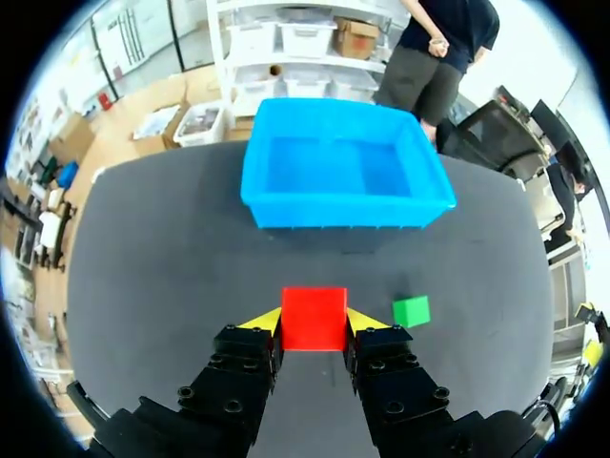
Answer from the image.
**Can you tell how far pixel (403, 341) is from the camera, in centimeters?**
7.4 centimeters

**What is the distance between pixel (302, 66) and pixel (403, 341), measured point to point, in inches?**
59.4 inches

